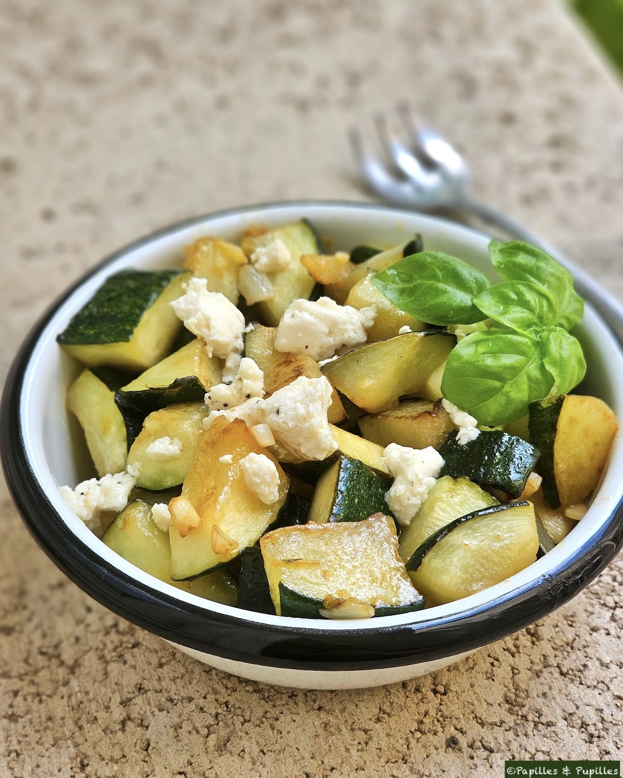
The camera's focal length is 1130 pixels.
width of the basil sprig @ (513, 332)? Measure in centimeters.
about 4.1 centimeters
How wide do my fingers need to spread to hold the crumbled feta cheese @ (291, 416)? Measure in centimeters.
about 1.7 centimeters
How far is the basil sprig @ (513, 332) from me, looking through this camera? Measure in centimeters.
about 26.8 centimeters
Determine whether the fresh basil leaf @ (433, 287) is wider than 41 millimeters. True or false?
false
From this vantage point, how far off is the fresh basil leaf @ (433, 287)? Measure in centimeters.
about 27.1 centimeters
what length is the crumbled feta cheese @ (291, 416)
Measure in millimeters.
about 25 millimeters
